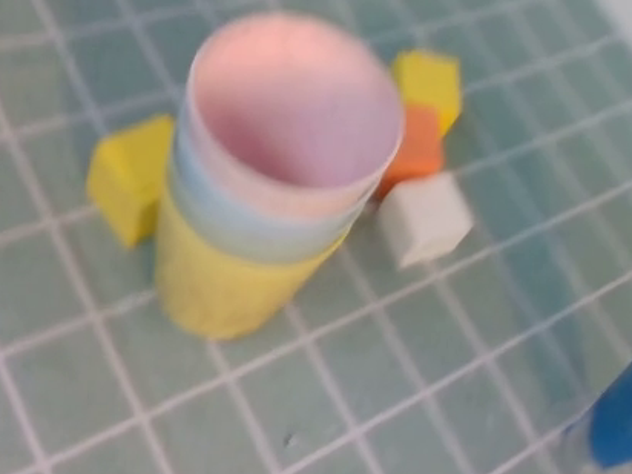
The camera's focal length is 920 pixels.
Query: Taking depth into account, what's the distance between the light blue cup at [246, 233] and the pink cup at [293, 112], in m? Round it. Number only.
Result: 0.06
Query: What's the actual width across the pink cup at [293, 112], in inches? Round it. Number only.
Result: 3
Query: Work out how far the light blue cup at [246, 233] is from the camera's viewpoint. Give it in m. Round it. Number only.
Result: 0.33
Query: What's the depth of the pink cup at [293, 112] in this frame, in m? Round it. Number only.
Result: 0.38
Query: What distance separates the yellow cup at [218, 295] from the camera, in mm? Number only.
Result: 377
